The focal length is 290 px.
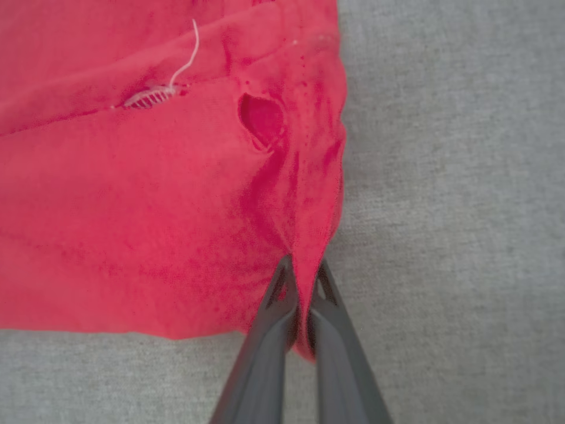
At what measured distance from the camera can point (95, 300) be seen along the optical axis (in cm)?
11.0

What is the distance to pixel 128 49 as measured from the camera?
0.379 feet

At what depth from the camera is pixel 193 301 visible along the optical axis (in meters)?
0.104

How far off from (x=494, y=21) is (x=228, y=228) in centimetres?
12.4

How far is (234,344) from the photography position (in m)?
0.103

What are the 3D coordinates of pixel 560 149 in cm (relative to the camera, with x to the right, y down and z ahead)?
(9.5, -2.1, 9.2)

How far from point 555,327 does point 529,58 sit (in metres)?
0.093

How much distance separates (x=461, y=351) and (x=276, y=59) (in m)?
0.116

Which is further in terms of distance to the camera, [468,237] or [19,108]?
[19,108]

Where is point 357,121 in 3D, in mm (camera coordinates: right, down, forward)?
(27, -33, 104)

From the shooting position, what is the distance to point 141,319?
0.351 feet

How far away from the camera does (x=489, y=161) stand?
95mm

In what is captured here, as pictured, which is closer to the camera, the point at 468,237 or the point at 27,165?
the point at 468,237

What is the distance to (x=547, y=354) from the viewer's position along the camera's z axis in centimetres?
8.7

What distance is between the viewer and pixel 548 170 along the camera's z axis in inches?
3.62

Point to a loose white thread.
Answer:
[196,42]

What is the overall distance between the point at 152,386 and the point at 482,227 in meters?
0.130
